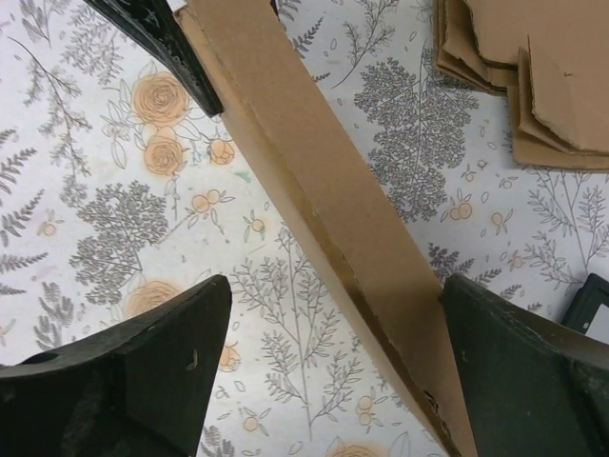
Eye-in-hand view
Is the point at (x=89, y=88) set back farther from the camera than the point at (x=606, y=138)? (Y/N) Y.
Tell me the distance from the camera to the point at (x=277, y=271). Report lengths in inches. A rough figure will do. 11 inches.
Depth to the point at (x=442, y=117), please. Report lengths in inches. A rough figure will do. 11 inches.
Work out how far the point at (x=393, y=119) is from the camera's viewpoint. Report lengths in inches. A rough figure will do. 12 inches.
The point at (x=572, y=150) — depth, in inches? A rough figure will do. 10 inches.
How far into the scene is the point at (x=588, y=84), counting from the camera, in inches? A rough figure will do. 11 inches.
